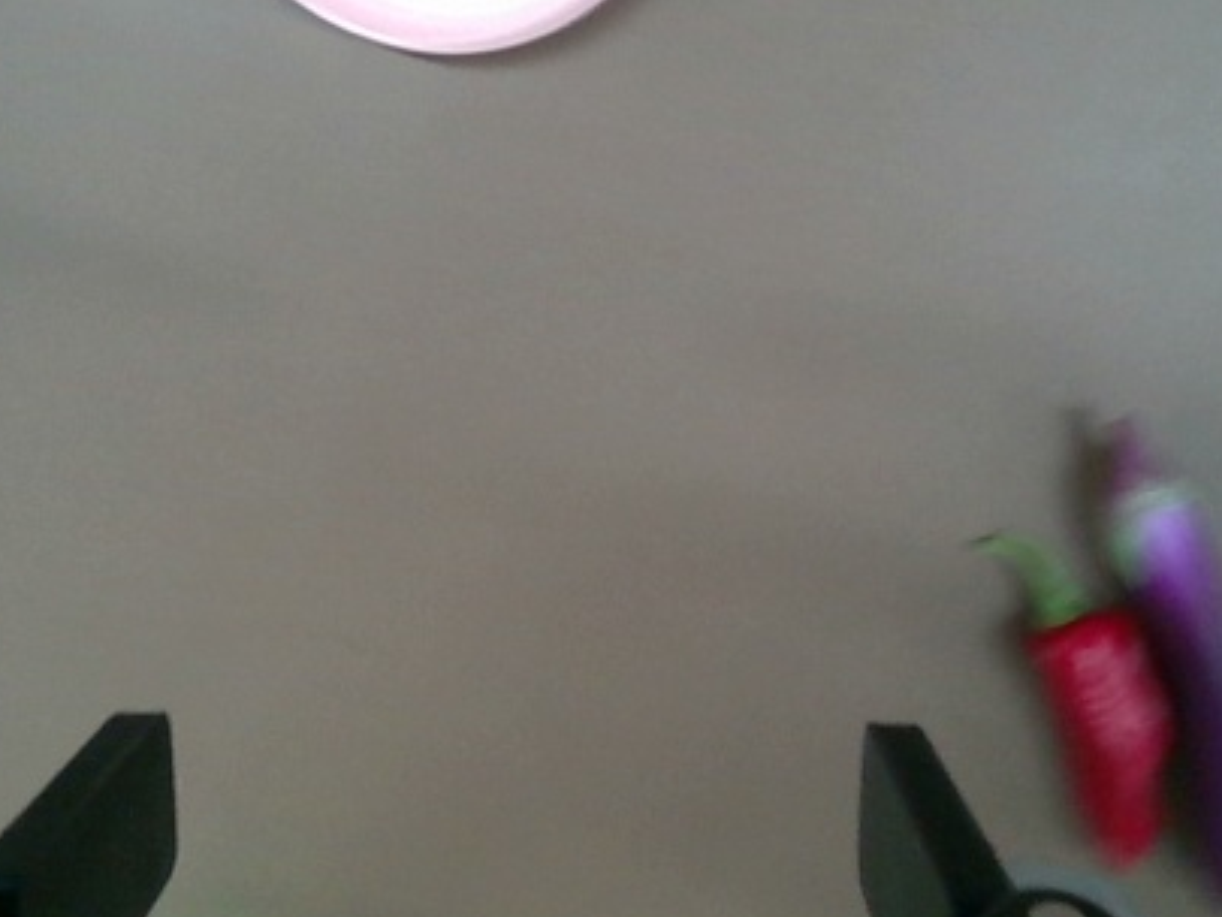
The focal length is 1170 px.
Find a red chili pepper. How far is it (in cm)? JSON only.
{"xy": [1087, 650], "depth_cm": 51.0}
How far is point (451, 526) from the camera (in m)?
0.545
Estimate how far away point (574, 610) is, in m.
0.551
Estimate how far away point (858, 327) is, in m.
0.518
